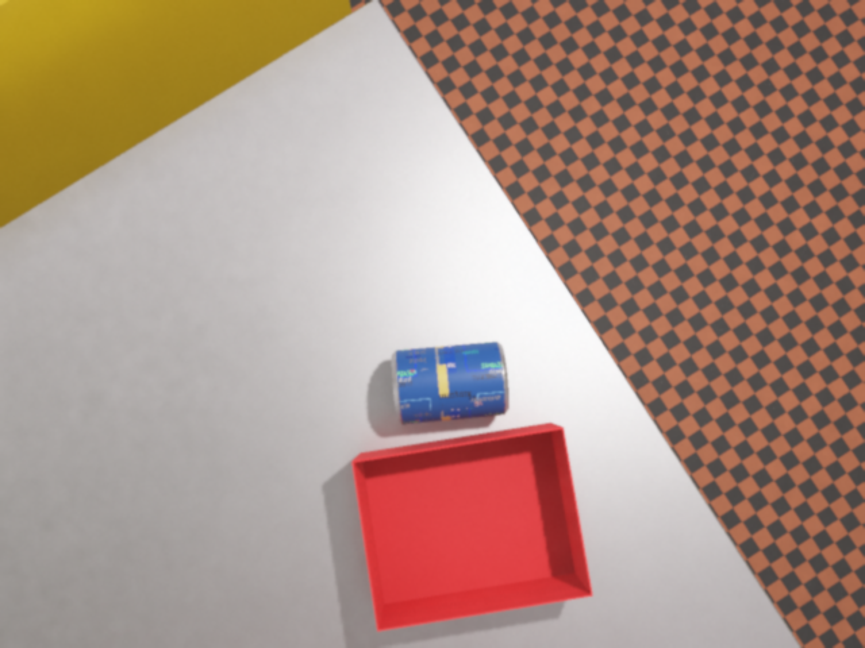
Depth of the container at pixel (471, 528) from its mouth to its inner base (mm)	77
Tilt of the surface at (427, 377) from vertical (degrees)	79
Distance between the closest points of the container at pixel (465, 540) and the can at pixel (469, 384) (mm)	17
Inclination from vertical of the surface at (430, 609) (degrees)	0
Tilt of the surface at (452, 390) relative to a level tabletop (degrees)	12
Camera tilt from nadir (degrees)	4
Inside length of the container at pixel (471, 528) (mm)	197
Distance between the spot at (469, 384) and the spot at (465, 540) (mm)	176
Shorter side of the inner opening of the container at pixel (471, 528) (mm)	153
